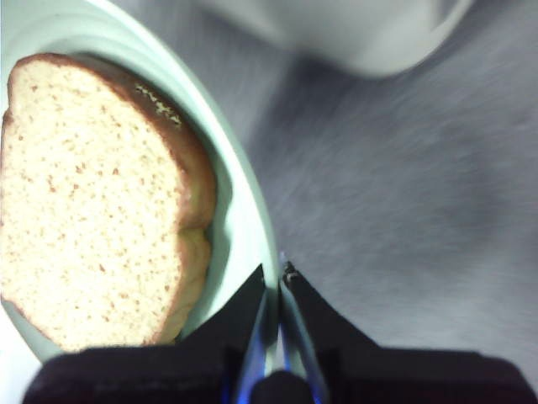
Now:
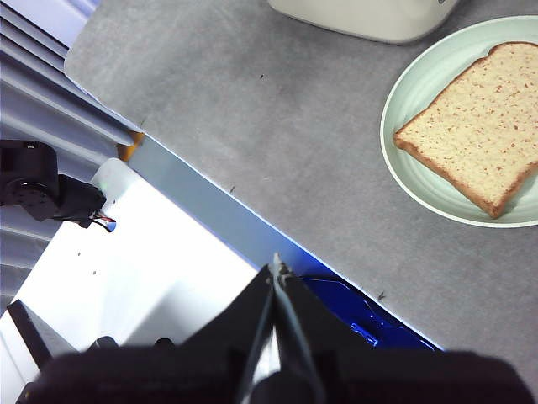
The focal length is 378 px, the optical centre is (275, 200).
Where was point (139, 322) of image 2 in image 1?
out of view
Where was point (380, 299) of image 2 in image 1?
out of view
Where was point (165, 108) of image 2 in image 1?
hidden
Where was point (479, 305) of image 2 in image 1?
out of view
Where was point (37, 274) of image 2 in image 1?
out of view
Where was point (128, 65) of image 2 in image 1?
hidden
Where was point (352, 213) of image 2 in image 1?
hidden
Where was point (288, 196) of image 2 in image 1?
hidden
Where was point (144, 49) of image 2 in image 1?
hidden
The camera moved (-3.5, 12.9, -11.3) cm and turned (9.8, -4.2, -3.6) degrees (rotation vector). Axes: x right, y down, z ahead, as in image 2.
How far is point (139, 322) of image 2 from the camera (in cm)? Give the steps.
Same point in image 1: out of view, so can't triangulate
Depth by eye ≈ 48.7 cm
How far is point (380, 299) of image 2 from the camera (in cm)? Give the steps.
Same point in image 1: out of view, so can't triangulate
Depth by eye ≈ 34.9 cm
